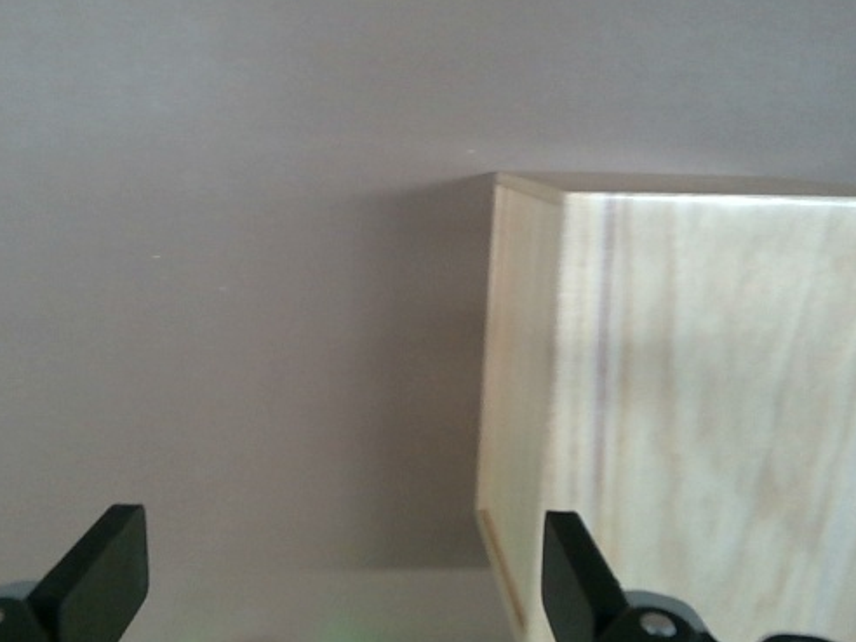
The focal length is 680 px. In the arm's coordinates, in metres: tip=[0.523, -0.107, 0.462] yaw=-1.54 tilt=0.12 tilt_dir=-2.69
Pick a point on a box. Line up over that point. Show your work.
Box: pixel (698, 409)
Where the gripper would land: (352, 262)
Gap right in the image: about 0.228 m
Gap up in the image: about -0.072 m
Image right, in the arm's axes = (cos(yaw), sin(yaw)) = (cos(-1.54), sin(-1.54)) = (0.031, -1.000)
Image up, in the arm's axes = (-sin(yaw), cos(yaw)) = (1.000, 0.031)
Move = gap right * image right + gap up * image up = 0.228 * (0.031, -1.000) + (-0.072) * (1.000, 0.031) = (-0.065, -0.230) m
New position = tip + move = (0.523, -0.107) + (-0.065, -0.230) = (0.458, -0.337) m
Distance to move = sqrt((-0.065)^2 + (-0.230)^2) = 0.239 m
Lined up before moving (within 0.02 m)? 0.239 >= 0.02, so no
